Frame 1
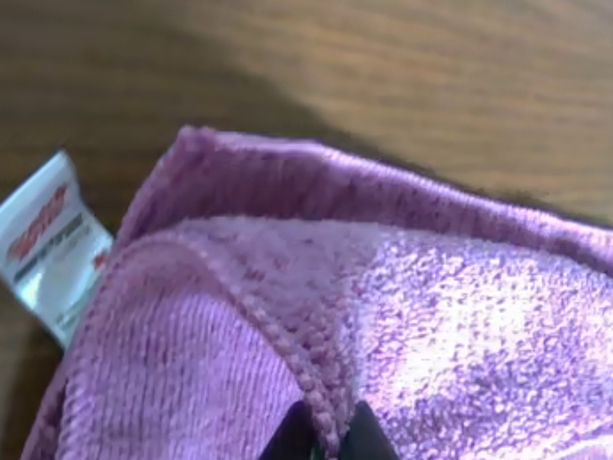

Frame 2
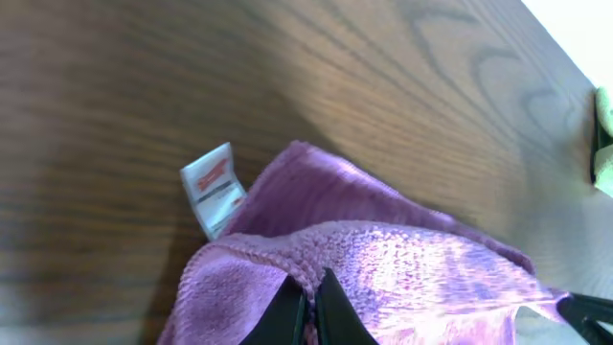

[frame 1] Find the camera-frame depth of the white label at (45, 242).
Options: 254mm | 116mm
116mm
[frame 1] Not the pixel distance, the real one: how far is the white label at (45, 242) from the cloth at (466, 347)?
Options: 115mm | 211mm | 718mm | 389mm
115mm
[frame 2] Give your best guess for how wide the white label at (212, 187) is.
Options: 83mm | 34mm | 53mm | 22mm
22mm
